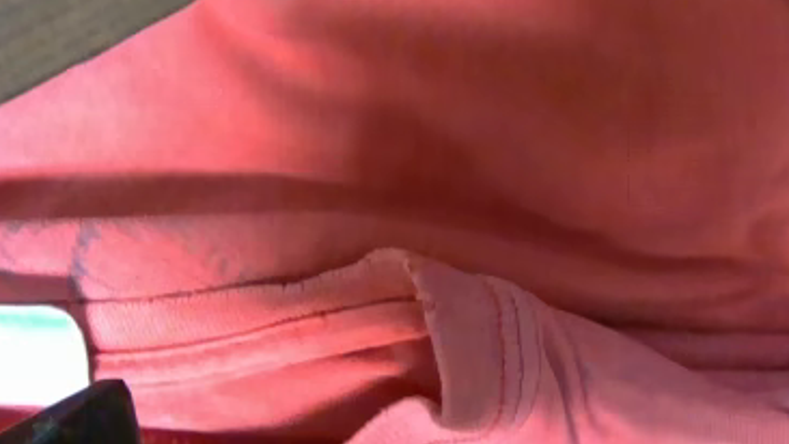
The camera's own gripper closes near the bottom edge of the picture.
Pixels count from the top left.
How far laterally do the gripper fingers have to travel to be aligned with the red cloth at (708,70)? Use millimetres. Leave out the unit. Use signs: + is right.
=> +56
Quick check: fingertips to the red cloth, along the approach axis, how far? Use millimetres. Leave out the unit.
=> 93
